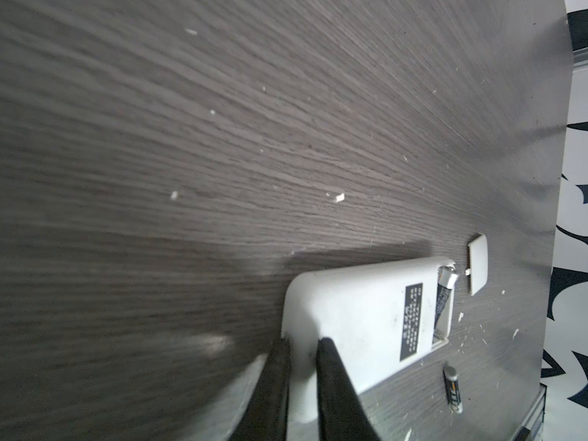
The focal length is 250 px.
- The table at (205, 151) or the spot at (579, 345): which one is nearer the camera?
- Pretty sure it's the table at (205, 151).
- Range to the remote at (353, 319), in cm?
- Its depth is about 10.8 cm.
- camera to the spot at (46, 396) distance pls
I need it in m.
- Looks like 0.065 m.
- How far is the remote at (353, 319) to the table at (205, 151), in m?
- Close to 0.085 m.
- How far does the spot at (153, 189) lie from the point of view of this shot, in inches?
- Around 2.9 in.
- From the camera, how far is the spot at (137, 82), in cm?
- The spot at (137, 82) sits about 6.9 cm away.
